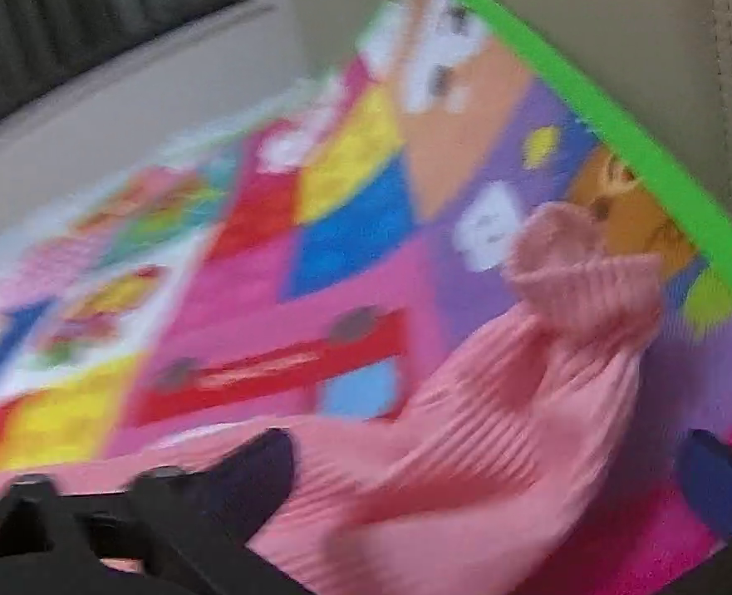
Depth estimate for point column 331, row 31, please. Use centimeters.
Around 92.7 centimeters.
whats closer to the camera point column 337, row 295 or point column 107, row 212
Point column 337, row 295.
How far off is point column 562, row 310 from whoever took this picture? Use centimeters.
Around 13.3 centimeters.
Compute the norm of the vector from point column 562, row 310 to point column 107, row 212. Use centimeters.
Around 80.2 centimeters.
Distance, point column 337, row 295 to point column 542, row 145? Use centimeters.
Around 13.4 centimeters.
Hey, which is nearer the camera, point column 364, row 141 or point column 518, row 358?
Point column 518, row 358.
